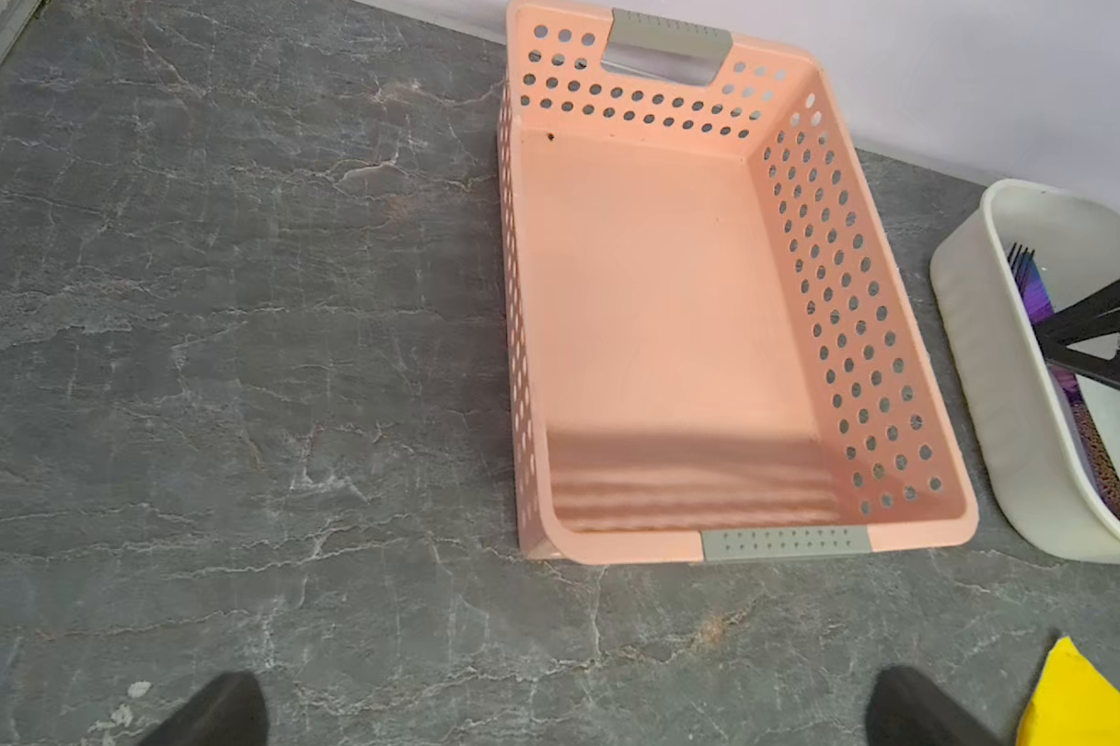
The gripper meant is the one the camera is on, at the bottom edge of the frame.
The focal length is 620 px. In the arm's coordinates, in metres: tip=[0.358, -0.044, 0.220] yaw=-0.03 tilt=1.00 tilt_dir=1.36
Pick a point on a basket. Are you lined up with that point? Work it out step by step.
Basket: pixel (730, 417)
Spot straight below the gripper: (422, 724)
Gap right in the picture ≈ 0.166 m
Gap up in the picture ≈ 0.148 m
Picture right, in the arm's axes = (cos(yaw), sin(yaw)) = (cos(-0.03), sin(-0.03)) = (1.000, -0.030)
Picture up, in the arm's axes = (-sin(yaw), cos(yaw)) = (0.030, 1.000)
Move = gap right × picture right + gap up × picture up = 0.166 × (1.000, -0.030) + 0.148 × (0.030, 1.000) = (0.170, 0.143) m
Target = tip + move = (0.358, -0.044) + (0.170, 0.143) = (0.528, 0.099) m
Distance to move = √(0.170² + 0.143²) = 0.222 m
Lined up (within 0.02 m)? 0.222 ≥ 0.02, so no
